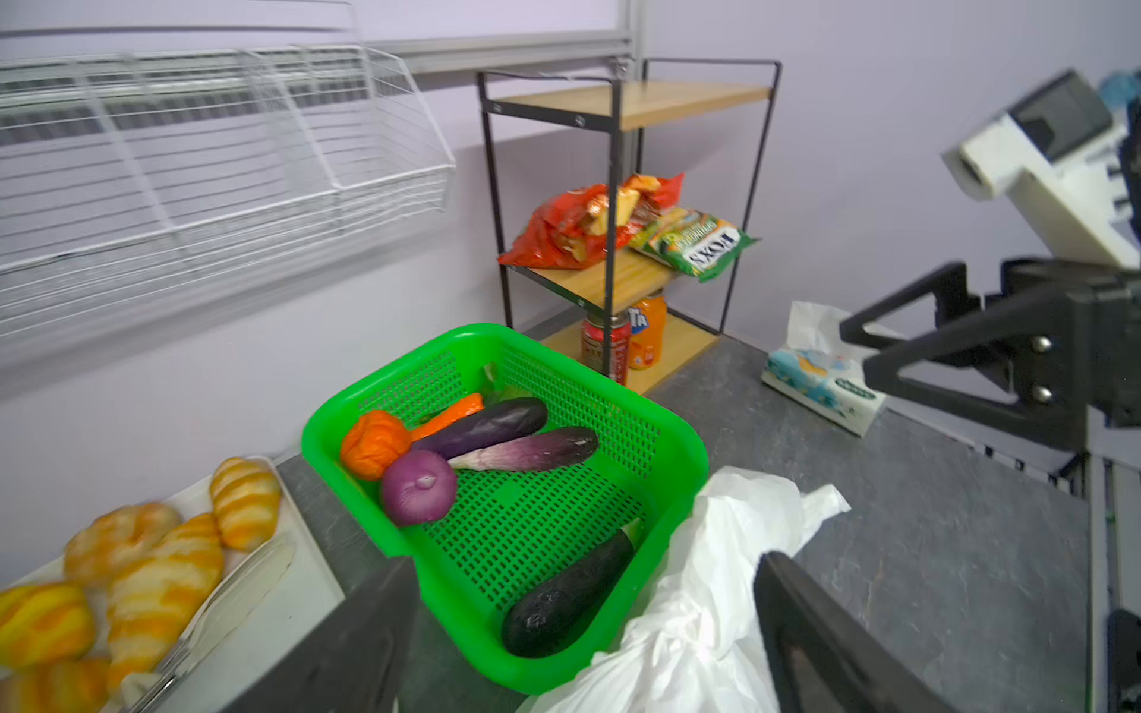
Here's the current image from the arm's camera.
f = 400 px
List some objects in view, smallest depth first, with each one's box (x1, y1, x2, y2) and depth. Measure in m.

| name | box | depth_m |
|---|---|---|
| white plastic bag | [520, 467, 850, 713] | 0.204 |
| dark purple eggplant | [501, 519, 642, 658] | 0.323 |
| bread roll | [108, 513, 224, 693] | 0.341 |
| metal tongs | [121, 534, 294, 713] | 0.353 |
| white tray | [14, 477, 344, 713] | 0.381 |
| purple onion | [381, 450, 458, 526] | 0.398 |
| green plastic basket | [302, 324, 708, 694] | 0.418 |
| orange pumpkin | [341, 411, 412, 481] | 0.419 |
| red snack bag | [499, 174, 683, 269] | 0.426 |
| bread roll | [210, 458, 281, 552] | 0.426 |
| dark purple eggplant | [449, 427, 599, 471] | 0.458 |
| dark purple eggplant | [412, 397, 548, 460] | 0.482 |
| green snack bag | [629, 207, 758, 283] | 0.500 |
| tissue pack | [761, 346, 885, 437] | 0.515 |
| orange carrot | [411, 393, 483, 441] | 0.515 |

